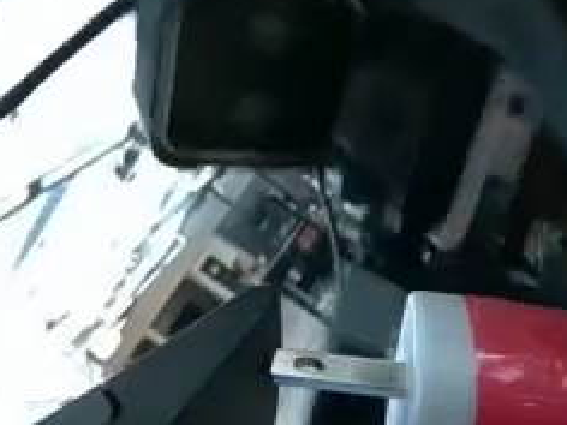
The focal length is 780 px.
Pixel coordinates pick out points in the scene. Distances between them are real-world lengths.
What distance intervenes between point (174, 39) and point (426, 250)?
0.246 ft

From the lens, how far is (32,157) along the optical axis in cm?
454.1

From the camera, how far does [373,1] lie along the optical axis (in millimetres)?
178

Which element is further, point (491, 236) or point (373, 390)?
point (491, 236)

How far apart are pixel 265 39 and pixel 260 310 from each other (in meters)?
0.097

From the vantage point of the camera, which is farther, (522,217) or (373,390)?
(522,217)

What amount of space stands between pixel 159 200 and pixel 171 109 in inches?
186.27

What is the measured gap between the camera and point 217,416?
71mm

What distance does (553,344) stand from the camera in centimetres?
8.8

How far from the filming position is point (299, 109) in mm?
187

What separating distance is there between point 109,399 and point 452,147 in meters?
0.119

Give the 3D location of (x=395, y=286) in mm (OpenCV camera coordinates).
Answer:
(26, 17, 178)

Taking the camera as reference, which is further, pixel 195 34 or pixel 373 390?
pixel 195 34

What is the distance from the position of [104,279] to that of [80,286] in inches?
5.36

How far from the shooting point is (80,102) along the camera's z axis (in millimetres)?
4739

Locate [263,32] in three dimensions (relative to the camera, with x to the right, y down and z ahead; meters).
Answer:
(-0.004, -0.040, 0.177)

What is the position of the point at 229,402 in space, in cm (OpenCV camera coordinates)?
(-0.5, 1.7, 7.3)

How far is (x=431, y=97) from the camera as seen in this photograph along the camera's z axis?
6.74 inches

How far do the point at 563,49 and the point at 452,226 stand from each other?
0.071 metres

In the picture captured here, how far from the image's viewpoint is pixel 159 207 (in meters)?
4.850

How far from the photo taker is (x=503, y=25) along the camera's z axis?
0.128 metres
